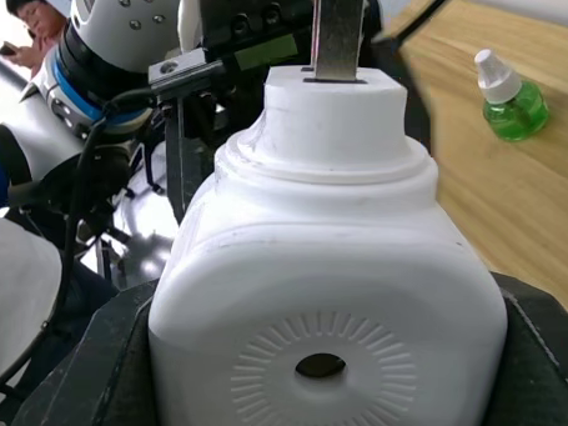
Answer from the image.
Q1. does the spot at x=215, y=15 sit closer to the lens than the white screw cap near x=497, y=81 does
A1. Yes

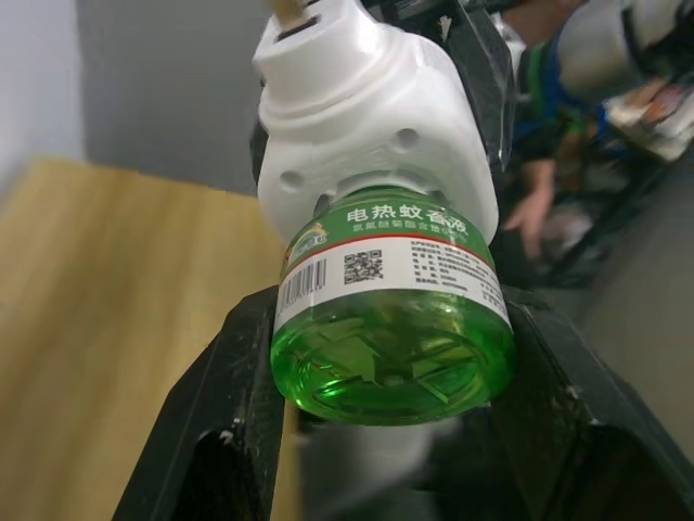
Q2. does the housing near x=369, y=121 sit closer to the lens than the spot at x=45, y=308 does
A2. Yes

